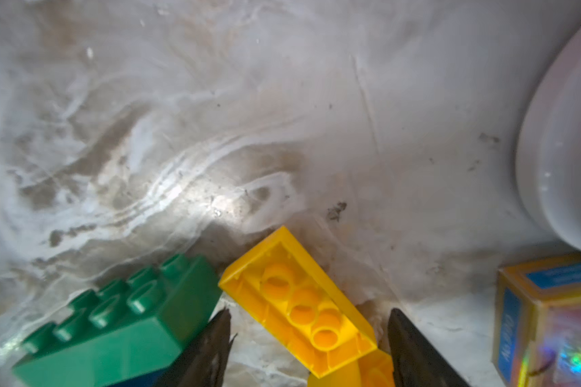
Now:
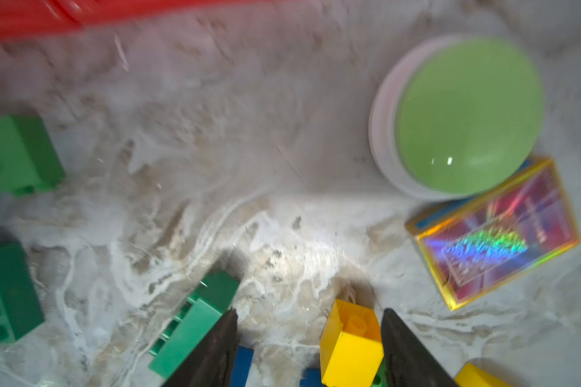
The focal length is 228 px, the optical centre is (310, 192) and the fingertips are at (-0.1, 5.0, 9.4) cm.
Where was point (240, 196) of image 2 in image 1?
[250, 131]
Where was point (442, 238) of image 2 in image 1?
[576, 317]
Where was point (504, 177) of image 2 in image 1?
out of view
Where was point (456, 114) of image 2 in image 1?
out of view
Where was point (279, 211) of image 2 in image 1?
[313, 182]
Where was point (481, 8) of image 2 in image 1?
out of view
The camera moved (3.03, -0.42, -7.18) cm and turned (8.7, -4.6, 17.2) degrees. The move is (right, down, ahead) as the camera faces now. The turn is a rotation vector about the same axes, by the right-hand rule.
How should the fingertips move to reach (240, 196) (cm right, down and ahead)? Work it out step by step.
In image 1: (250, 131)
Lens distortion: small
Corrected for the turn = (250, 131) rotated by (-8.7, 4.6, -17.2) degrees = (261, 184)
Shift in x = 261 - 240 = 21 px
Pixels from centre = 261 - 310 = -49 px
Depth = (focal length × move right - pixels from centre × move ahead) / shift = (228 × 3.03 - (-49) × (-7.18)) / 21 = (690.84 - 351.82) / 21 = 339.02 / 21 = 16.1 cm
Right of the camera = (x - centre x) × depth / focal length = (240 - 310) × 16.1 / 228 = -4.9 cm
Down from the camera = (y - centre y) × depth / focal length = (196 - 192) × 16.1 / 228 = 0.3 cm
Offset = (right, down, depth) - fingertips = (-4.9, 0.3, 16.1) - (-0.1, 5.0, 9.4) = (-4.8, -4.7, 6.7) cm
Would the fingertips close on that exact spot? no
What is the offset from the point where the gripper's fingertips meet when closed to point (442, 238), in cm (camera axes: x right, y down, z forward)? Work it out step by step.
In image 1: (576, 317)
Lens distortion: small
Corrected for the turn = (576, 317) rotated by (-8.7, 4.6, -17.2) degrees = (686, 275)
Shift in x = 686 - 442 = 244 px
Pixels from centre = 686 - 310 = 376 px
Depth = (focal length × move right - pixels from centre × move ahead) / shift = (228 × 3.03 - 376 × (-7.18)) / 244 = (690.84 - (-2699.68)) / 244 = 3390.52 / 244 = 13.9 cm
Right of the camera ≈ 8.1 cm
Down from the camera ≈ 2.6 cm
Offset = (right, down, depth) - fingertips = (8.1, 2.6, 13.9) - (-0.1, 5.0, 9.4) = (8.2, -2.4, 4.5) cm
Would the fingertips close on that exact spot? no
